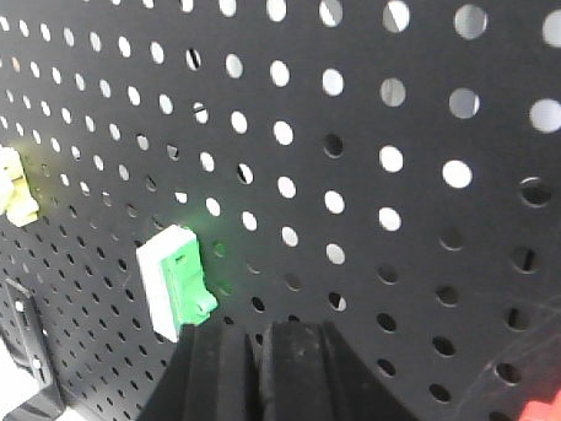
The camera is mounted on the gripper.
(1) camera to the spot at (301,419) distance pls
Reply in plain English.
Solution: In this image, the depth of the spot at (301,419) is roughly 0.082 m.
(2) Where along the depth axis is the spot at (172,128), counting from the camera? Reply in plain English.
Solution: Relative to the camera, the spot at (172,128) sits at a depth of 0.194 m.
(3) Kindly provide the distance between the spot at (467,352) and the spot at (301,419). Reply in plain English.
Solution: Between the spot at (467,352) and the spot at (301,419), the distance is 0.088 m.
(4) Looking at this photo, what's the depth of the spot at (377,366)? Reply in plain English.
Solution: In camera coordinates, the spot at (377,366) has a depth of 0.181 m.
(5) Along the viewing direction, how far away is the spot at (255,383)? Reply in plain English.
Solution: The camera sees the spot at (255,383) at a depth of 0.093 m.
